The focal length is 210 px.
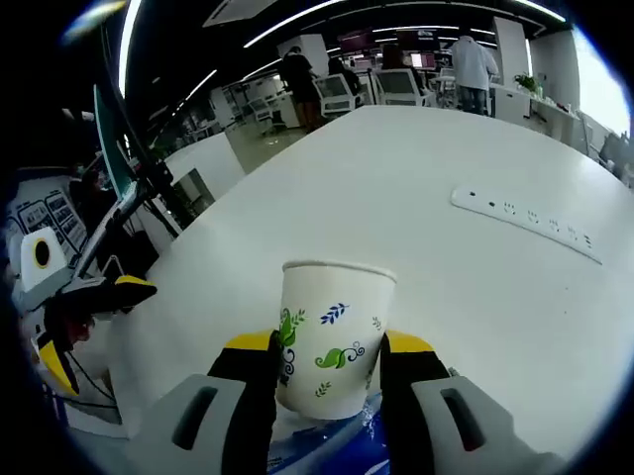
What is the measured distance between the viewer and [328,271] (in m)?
0.09

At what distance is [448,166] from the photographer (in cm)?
30.3

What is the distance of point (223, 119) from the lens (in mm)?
4174

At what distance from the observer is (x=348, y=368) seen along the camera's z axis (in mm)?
83

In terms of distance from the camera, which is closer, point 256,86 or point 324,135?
point 324,135

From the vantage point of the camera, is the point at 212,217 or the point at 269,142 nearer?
the point at 212,217

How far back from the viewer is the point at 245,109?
421.3 cm

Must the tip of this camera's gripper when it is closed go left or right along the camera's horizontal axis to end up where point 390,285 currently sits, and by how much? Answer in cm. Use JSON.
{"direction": "right", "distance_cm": 2.2}

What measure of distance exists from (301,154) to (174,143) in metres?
5.24

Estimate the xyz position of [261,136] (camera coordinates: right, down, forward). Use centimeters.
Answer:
(-141.5, -228.1, 399.3)

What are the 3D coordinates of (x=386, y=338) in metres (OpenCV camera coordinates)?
(0.031, 0.051, 0.096)

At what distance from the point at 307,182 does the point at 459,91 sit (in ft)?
8.14

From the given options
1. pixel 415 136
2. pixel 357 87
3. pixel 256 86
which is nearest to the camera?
pixel 415 136

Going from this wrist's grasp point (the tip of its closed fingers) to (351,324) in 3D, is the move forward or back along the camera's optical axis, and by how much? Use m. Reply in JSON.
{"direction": "back", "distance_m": 0.039}

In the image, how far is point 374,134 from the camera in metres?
0.47

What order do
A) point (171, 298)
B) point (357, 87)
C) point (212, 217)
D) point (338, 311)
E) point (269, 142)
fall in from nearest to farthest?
point (338, 311), point (171, 298), point (212, 217), point (357, 87), point (269, 142)

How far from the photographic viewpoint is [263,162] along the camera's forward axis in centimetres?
264.9

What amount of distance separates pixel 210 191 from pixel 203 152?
35.2 centimetres

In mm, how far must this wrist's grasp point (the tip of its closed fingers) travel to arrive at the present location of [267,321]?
100

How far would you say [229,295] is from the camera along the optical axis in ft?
0.75

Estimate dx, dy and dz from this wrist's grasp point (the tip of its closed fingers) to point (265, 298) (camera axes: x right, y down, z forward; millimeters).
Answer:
(-77, 8, 87)

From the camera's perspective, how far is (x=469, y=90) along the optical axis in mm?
1402

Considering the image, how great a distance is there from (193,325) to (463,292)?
303mm

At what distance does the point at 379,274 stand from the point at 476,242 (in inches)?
6.73

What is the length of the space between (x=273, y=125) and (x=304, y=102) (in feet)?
4.89

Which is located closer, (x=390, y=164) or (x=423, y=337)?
(x=423, y=337)

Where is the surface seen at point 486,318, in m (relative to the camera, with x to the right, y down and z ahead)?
(0.142, 0.069, 0.135)
